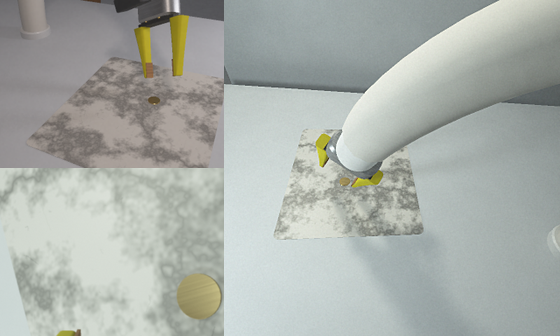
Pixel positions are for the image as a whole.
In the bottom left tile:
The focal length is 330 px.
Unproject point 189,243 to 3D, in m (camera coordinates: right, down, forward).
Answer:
(0.042, -0.005, 0.176)

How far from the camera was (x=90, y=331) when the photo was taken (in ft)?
0.672

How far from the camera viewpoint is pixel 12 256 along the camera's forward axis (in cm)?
24.7

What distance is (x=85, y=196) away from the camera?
217 mm

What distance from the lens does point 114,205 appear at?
20.4 cm

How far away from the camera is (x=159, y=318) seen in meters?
0.181

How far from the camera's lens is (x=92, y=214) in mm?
212

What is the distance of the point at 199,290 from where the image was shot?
16.9 centimetres

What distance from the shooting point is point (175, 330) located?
0.176 meters

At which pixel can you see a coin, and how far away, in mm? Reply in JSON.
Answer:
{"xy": [199, 296], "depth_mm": 168}
